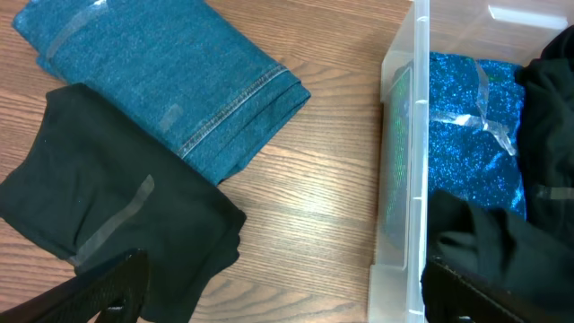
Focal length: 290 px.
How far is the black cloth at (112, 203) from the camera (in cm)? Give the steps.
Real span ≈ 22.6 cm
Opposite edges: (33, 144), (210, 277)
Span in pixels = √((210 − 33)² + (277 − 144)²) = 221 px
Distance from the camera = focal length × real span / span in pixels = 290 × 22.6 / 221 = 29.7 cm
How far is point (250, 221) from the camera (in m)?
0.338
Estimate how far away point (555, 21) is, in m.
0.307
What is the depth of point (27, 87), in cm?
35.4
